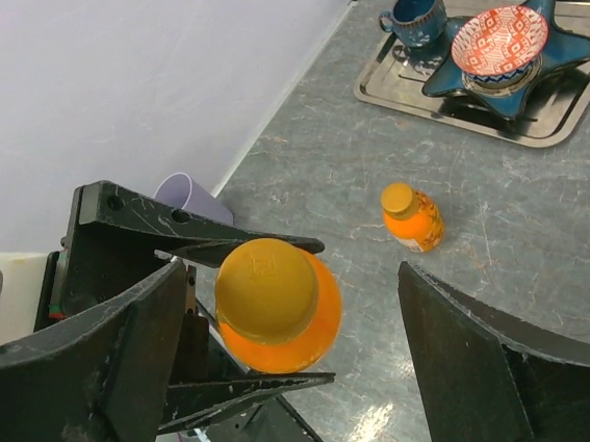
Question: Is the surface at column 295, row 360 or is the surface at column 434, row 433 the farther one from the camera?
Answer: Comparing the surface at column 434, row 433 and the surface at column 295, row 360, the more distant object is the surface at column 295, row 360.

Question: Is it the surface at column 478, row 432 or the surface at column 550, row 221 that's closer to the camera?
Answer: Between the surface at column 478, row 432 and the surface at column 550, row 221, the one more in the foreground is the surface at column 478, row 432.

Question: I need the actual distance from the surface at column 450, row 336 to the surface at column 42, row 226, not the on-screen one. (in centimetres)
Answer: The straight-line distance between the surface at column 450, row 336 and the surface at column 42, row 226 is 73.9 cm.

Question: Which is more close to camera, the surface at column 42, row 226 or the surface at column 450, row 336?
Answer: Depth-wise, of the surface at column 42, row 226 and the surface at column 450, row 336, the nearer is the surface at column 450, row 336.

